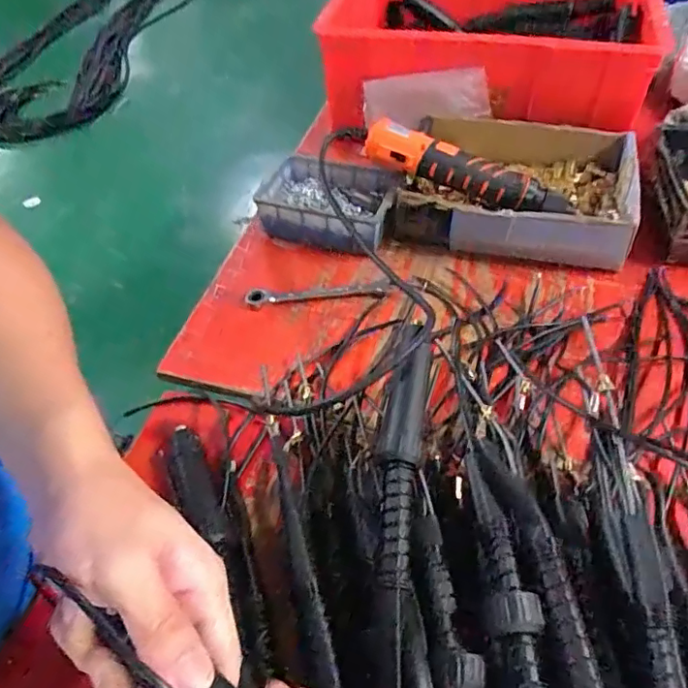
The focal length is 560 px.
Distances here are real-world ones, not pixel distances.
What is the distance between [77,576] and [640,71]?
0.70m

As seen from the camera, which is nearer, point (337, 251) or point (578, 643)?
point (578, 643)

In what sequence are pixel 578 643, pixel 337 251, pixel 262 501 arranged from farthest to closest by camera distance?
1. pixel 337 251
2. pixel 262 501
3. pixel 578 643

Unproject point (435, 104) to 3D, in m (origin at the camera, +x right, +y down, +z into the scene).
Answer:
(0.112, -0.294, 0.693)

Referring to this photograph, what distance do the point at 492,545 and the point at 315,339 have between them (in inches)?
10.79

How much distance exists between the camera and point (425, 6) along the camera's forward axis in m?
0.89

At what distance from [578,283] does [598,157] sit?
17.8cm

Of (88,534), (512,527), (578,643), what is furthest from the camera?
(512,527)

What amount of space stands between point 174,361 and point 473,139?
0.45 meters

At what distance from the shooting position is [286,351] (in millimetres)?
538

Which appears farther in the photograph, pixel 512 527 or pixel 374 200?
pixel 374 200

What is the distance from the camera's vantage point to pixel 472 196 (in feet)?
2.00

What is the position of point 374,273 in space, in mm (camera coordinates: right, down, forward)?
(32, -75, 601)

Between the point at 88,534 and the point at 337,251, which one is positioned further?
the point at 337,251

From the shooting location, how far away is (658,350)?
1.670ft

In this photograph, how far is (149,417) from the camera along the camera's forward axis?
0.51m

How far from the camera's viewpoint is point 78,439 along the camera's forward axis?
0.987 ft

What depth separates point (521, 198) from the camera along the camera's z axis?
59.1 cm

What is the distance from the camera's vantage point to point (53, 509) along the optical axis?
0.881 ft

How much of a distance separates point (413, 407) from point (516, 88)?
512 millimetres

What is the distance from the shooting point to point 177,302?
186.9 cm

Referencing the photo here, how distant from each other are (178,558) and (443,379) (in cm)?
27.5

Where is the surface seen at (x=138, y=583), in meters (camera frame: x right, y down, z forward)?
(-0.091, 0.107, 0.251)
